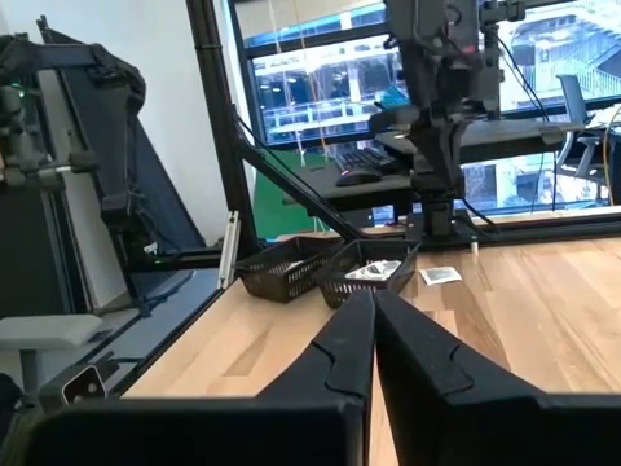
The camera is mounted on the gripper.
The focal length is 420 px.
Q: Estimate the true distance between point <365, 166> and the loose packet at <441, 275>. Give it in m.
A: 0.645 m
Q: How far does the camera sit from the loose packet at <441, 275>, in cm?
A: 62.1 cm
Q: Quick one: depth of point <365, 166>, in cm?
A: 121.2 cm
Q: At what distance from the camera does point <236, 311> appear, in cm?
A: 62.4 cm
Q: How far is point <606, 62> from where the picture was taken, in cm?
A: 293.2 cm
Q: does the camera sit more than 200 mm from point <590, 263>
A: yes
